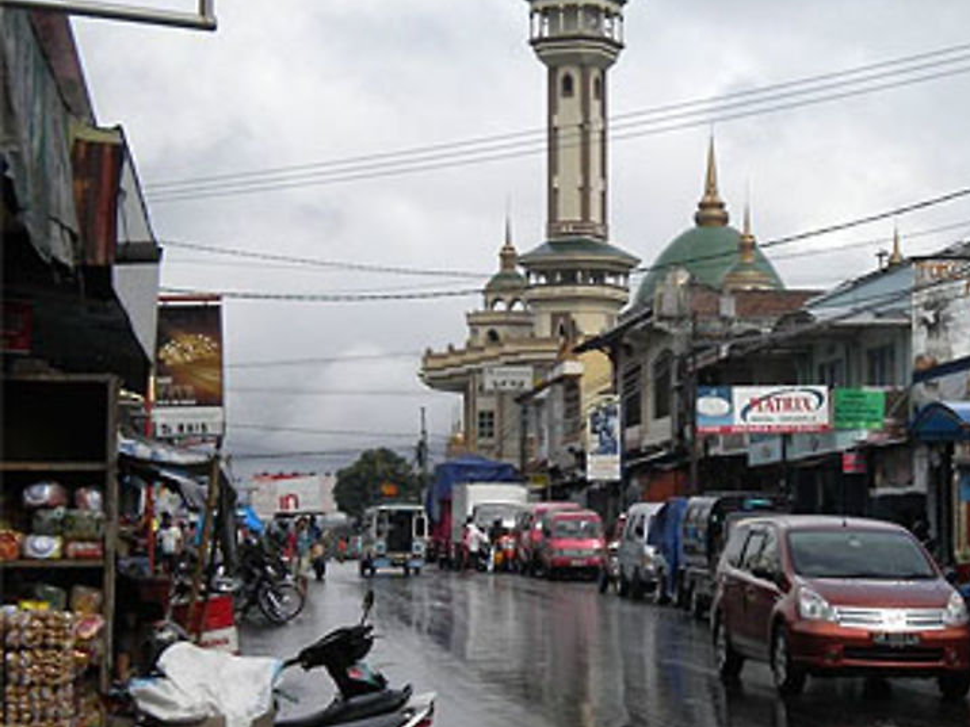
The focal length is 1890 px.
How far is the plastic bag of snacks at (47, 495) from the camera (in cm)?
1381.2
